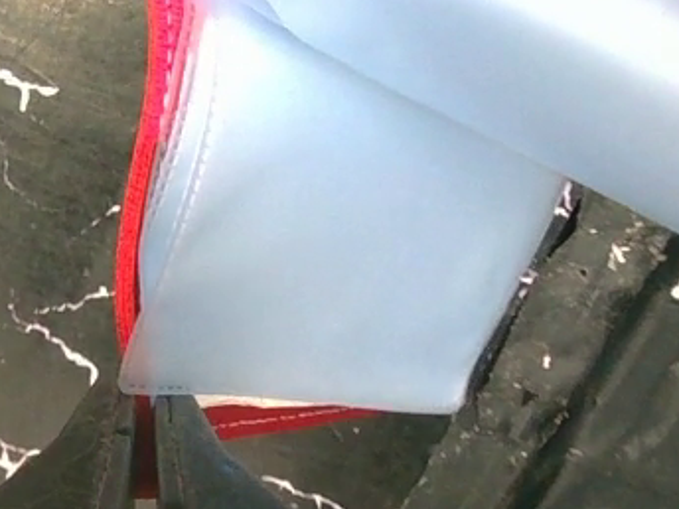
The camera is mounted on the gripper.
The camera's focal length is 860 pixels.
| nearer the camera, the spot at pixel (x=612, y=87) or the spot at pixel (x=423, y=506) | spot at pixel (x=612, y=87) |
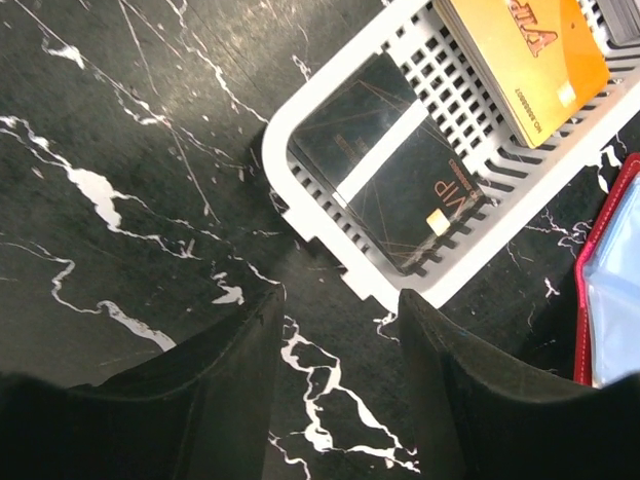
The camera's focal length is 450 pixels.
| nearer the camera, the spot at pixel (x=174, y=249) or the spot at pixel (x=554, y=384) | spot at pixel (x=554, y=384) |
